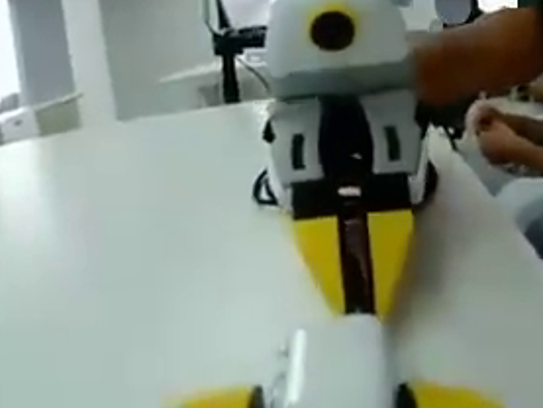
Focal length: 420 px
* **point (259, 140) or point (151, 303) in front:** point (151, 303)
* **distance point (234, 263) to point (151, 303):** 4.9 centimetres
* **point (177, 324) depth value:** 17.3 centimetres
* **nearer of point (67, 334) and point (504, 318):** point (504, 318)
* **lens-to-point (106, 271) distance:** 22.7 centimetres
* **point (259, 140) / point (106, 271) distance:** 26.9 centimetres
* **3D dist point (67, 334) to point (504, 318):** 20.0 centimetres
